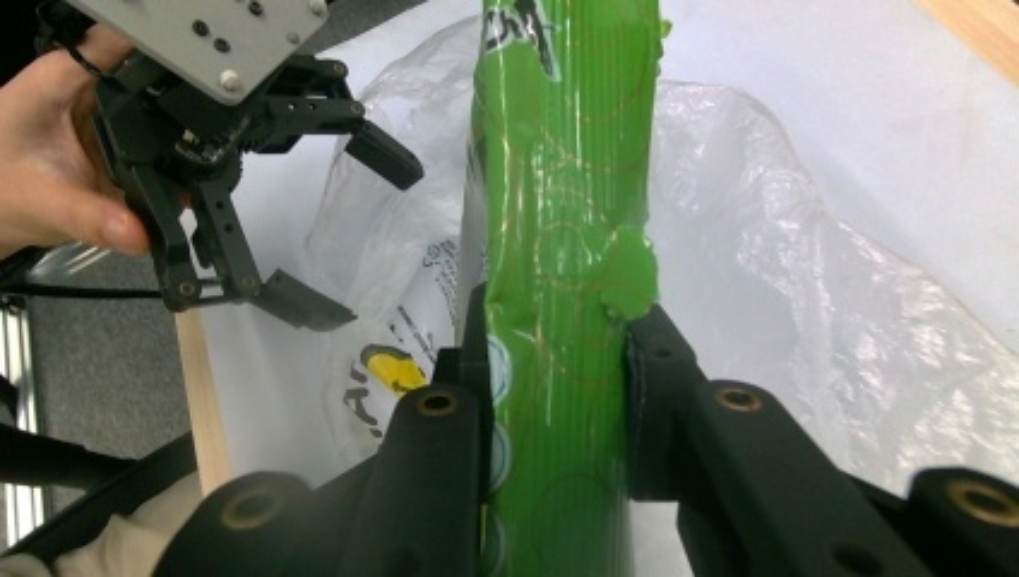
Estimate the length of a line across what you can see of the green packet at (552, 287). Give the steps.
Physical span ≈ 2.7 cm
Endpoints: (487, 285), (658, 291)
Span in the image = √((658 - 487)² + (291 - 285)²) = 171 px
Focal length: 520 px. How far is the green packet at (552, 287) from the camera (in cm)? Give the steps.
Distance from the camera = focal length × physical span / span in the image = 520 × 2.7 / 171 = 8.2 cm
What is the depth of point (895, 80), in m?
0.30
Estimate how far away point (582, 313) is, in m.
0.08
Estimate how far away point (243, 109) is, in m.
0.20
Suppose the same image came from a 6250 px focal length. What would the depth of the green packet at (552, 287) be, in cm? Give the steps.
Distance from the camera = focal length × physical span / span in the image = 6250 × 2.7 / 171 = 98.7 cm
